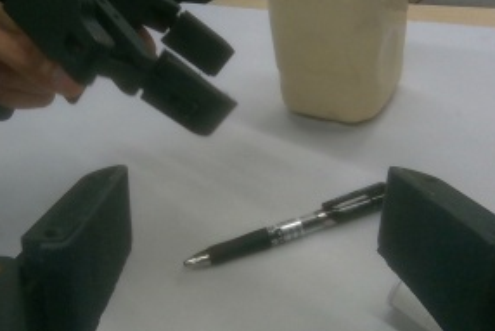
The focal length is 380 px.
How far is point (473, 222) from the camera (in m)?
0.073
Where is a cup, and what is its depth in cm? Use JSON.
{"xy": [336, 7], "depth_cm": 23.8}
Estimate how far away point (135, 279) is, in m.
0.234
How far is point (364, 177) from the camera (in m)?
0.255
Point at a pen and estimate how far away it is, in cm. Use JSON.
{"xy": [357, 201], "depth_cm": 22.8}
